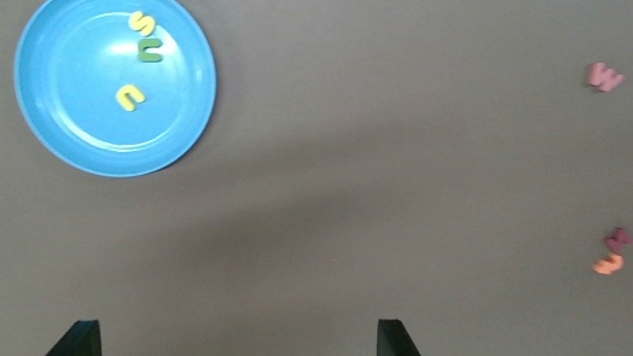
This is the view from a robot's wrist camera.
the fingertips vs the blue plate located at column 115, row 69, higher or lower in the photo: Lower.
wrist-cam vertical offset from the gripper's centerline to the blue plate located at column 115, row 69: Up 12.0 cm.
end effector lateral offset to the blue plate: Left 15.1 cm.
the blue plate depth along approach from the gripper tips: 33.1 cm.
